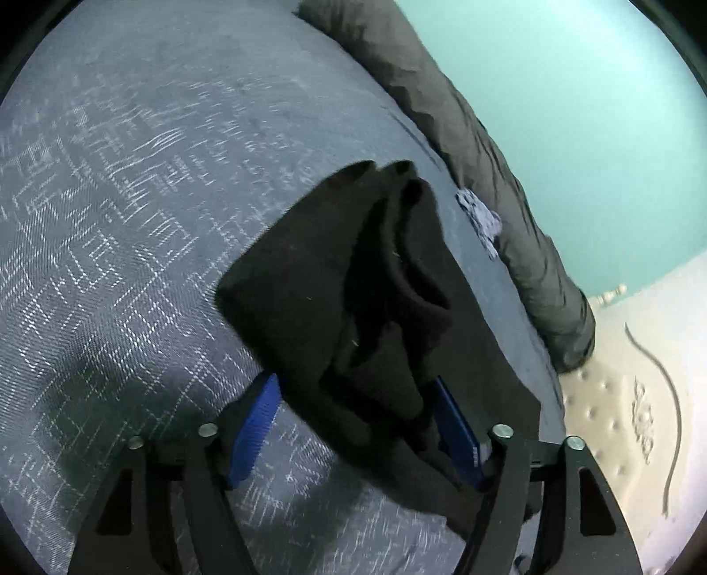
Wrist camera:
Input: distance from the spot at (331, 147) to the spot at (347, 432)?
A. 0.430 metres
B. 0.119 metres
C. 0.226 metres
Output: C
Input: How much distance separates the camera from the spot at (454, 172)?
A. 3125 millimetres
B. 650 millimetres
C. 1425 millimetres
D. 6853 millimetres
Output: B
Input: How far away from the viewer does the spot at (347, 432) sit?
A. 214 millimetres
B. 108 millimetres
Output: B
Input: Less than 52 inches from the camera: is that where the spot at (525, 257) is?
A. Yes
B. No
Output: A
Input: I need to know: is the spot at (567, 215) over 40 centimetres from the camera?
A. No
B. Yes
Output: B
